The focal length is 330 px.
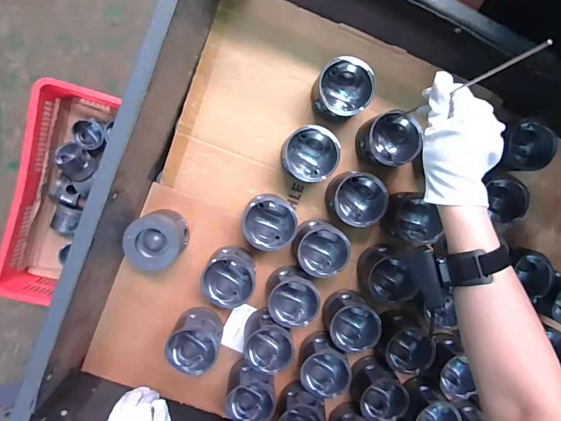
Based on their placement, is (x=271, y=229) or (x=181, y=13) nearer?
(x=181, y=13)

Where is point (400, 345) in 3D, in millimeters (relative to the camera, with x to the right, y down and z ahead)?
(216, 243, 603)

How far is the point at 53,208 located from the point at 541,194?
1.241m

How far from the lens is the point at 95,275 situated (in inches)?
18.99

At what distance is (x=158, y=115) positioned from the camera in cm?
46.5

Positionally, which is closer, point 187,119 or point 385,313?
point 187,119

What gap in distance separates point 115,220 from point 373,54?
0.489 meters

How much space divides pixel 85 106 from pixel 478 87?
105.1cm

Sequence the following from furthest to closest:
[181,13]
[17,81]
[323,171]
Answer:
[17,81]
[323,171]
[181,13]

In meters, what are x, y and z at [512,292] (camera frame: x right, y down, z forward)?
(0.235, 0.083, 0.338)

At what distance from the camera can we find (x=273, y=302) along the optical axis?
55.1cm

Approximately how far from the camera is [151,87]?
1.349ft

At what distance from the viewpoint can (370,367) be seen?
0.605 meters

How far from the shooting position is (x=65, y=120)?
983mm

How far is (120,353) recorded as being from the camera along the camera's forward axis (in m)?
0.612

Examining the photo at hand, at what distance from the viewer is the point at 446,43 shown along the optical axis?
53.6 centimetres

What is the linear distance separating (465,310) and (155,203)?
48.0cm

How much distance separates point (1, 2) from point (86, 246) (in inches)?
38.08

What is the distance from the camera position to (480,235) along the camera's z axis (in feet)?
1.174

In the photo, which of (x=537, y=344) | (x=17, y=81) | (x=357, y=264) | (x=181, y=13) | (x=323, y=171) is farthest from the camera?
(x=17, y=81)

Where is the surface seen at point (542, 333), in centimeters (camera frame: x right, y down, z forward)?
(25.8, 12.1, 32.8)

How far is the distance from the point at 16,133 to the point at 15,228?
1.102 feet

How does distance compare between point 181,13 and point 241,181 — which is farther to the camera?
point 241,181
